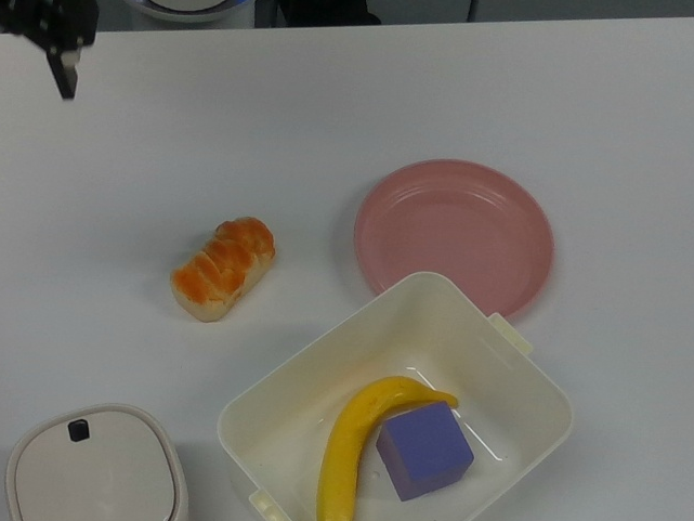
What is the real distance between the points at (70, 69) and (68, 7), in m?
0.054
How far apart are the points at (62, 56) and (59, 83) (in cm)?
2.0
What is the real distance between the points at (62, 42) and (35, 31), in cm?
1.8
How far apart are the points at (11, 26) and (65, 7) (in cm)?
3.5
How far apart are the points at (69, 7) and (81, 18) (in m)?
0.010
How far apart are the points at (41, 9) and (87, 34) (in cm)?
3.6
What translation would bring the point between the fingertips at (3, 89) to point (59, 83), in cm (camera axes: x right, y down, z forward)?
4.0, 0.3, -2.2
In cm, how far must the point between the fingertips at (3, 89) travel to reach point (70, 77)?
5.2
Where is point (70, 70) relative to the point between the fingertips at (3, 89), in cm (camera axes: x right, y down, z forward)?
4.8, -0.3, -2.7
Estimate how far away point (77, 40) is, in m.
0.561
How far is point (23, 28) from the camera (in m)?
0.550
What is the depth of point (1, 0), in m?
0.539
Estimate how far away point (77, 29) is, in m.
0.556
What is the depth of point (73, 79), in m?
0.599
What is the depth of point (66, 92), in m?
0.603
